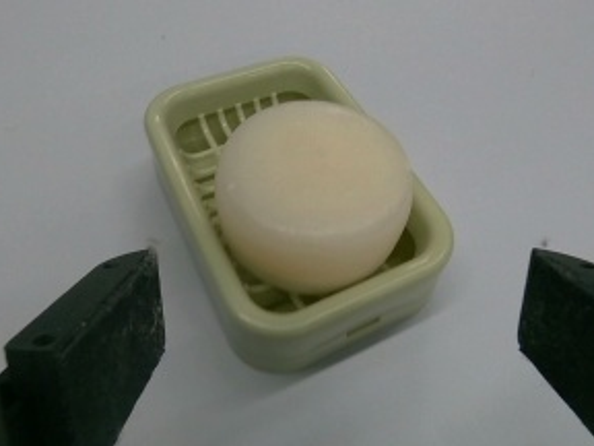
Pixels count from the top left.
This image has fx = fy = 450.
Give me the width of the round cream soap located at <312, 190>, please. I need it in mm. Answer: 67 mm
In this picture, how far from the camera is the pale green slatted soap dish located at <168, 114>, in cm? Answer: 18.3 cm
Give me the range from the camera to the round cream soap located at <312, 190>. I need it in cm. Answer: 14.3 cm
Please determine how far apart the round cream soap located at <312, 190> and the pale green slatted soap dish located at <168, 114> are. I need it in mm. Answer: 79 mm
